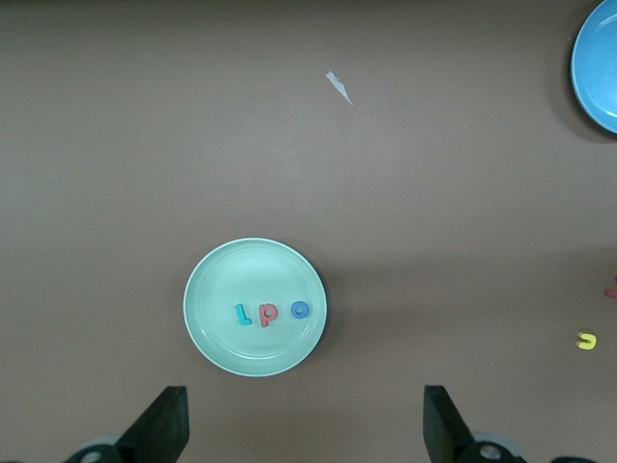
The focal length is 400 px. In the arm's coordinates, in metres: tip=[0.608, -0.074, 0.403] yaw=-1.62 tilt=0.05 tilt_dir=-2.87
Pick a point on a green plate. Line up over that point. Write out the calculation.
Green plate: pixel (254, 305)
Going straight down, the gripper lands at: (320, 247)
Offset right in the image ~ -0.096 m
Offset up in the image ~ -0.080 m
Image right, in the arm's axes = (cos(yaw), sin(yaw)) = (cos(-1.62), sin(-1.62)) = (-0.049, -0.999)
Image up, in the arm's axes = (-sin(yaw), cos(yaw)) = (0.999, -0.049)
Move = offset right * image right + offset up * image up = -0.096 * (-0.049, -0.999) + (-0.080) * (0.999, -0.049) = (-0.075, 0.100) m
Goal = tip + move = (0.608, -0.074) + (-0.075, 0.100) = (0.533, 0.026) m
Distance to move = sqrt((-0.075)**2 + 0.100**2) = 0.125 m
Lined up to begin with (within 0.02 m)? 0.125 >= 0.02, so no
